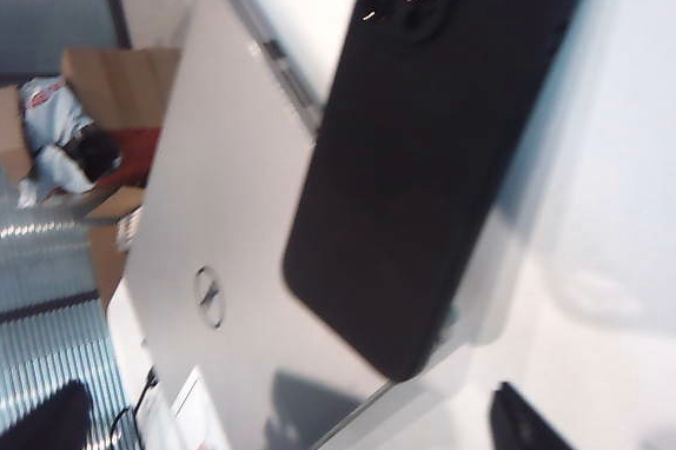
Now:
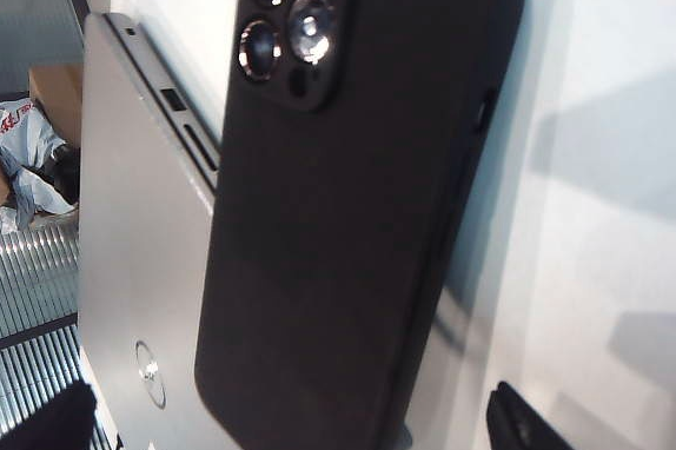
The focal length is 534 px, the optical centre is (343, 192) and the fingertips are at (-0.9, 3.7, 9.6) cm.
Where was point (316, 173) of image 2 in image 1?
[417, 89]
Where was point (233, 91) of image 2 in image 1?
[351, 29]
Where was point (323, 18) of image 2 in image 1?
out of view
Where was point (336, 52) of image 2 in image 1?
out of view
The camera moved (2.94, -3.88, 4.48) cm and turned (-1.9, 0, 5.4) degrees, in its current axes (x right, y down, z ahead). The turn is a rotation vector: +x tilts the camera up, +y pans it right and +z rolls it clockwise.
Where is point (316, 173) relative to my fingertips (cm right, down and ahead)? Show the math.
Match in image 1: (417, 89)
Lens distortion: small
Without the rotation = (417, 89) rotated by (1.9, 0, -5.4) degrees = (407, 64)
Parallax in y = 64 - 173 = -109 px
Pixels from centre = 64 - 192 = -128 px
Depth = (focal length * move down - pixels from centre * move ahead) / parallax = (534 * (-3.88) - (-128) * 4.48) / (-109) = (-2071.92 - (-573.44)) / (-109) = -1498.48 / (-109) = 13.7 cm
Right of the camera = (x - centre x) * depth / focal length = (316 - 343) * 13.7 / 534 = -0.7 cm
Down from the camera = (y - centre y) * depth / focal length = (173 - 192) * 13.7 / 534 = -0.5 cm
From the fingertips = (right, down, depth) - fingertips = (-0.7, -0.5, 13.7) - (-0.9, 3.7, 9.6) = (0.2, -4.2, 4.1) cm
Is that point where the fingertips would close? no
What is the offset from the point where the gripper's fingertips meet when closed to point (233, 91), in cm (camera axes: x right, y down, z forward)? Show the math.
Match in image 1: (351, 29)
Lens distortion: small
Without the rotation = (351, 29) rotated by (1.9, 0, -5.4) degrees = (335, 9)
Parallax in x = 335 - 233 = 102 px
Pixels from centre = 335 - 343 = -8 px
Depth = (focal length * move right - pixels from centre * move ahead) / parallax = (534 * 2.94 - (-8) * 4.48) / 102 = (1569.96 - (-35.84)) / 102 = 1605.8 / 102 = 15.7 cm
Right of the camera = (x - centre x) * depth / focal length = (233 - 343) * 15.7 / 534 = -3.2 cm
Down from the camera = (y - centre y) * depth / focal length = (91 - 192) * 15.7 / 534 = -3.0 cm
From the fingertips = (right, down, depth) - fingertips = (-3.2, -3.0, 15.7) - (-0.9, 3.7, 9.6) = (-2.3, -6.7, 6.1) cm
Is that point where the fingertips would close? no
